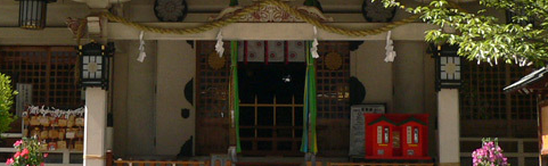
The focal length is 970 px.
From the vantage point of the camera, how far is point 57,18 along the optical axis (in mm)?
16114

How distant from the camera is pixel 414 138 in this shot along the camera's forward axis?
15.0m

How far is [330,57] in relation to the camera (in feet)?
54.5

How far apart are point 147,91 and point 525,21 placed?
22.3ft

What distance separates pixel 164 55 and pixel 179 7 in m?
1.54

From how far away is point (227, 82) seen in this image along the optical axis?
16.7m

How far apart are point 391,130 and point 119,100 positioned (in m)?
4.68

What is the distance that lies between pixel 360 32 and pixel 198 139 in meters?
3.74

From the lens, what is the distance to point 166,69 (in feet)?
54.3

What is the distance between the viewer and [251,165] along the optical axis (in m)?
15.2

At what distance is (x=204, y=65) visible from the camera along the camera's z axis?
16.7 meters

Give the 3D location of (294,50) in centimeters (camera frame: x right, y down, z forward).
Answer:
(33, -53, 1597)

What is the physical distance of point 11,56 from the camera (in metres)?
16.4

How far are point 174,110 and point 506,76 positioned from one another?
5.57 metres

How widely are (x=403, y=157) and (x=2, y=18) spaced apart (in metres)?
7.08

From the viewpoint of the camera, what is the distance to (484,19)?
12.7 metres

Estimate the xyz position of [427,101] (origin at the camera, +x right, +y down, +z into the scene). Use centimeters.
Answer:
(257, 31, 1647)

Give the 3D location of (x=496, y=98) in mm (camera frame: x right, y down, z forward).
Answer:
(3716, 255, 16555)
